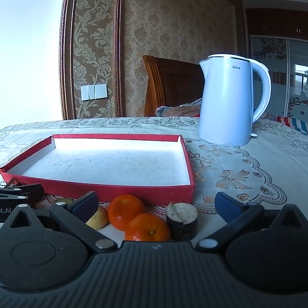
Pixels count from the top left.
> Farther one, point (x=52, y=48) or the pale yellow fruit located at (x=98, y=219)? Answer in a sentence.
Between point (x=52, y=48) and the pale yellow fruit located at (x=98, y=219), the more distant from the lens is point (x=52, y=48).
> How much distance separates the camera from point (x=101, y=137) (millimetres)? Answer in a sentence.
The estimated depth of point (x=101, y=137) from the camera is 389 mm.
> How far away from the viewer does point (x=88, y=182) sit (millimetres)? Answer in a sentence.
From the lens, point (x=88, y=182) is about 268 mm away.
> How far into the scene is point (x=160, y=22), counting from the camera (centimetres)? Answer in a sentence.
The camera is separated from point (x=160, y=22) by 120.0 cm.
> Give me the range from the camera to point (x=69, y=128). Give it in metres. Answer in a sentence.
The distance between the lens and point (x=69, y=128) is 0.569 m.
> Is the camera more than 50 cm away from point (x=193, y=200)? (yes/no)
no
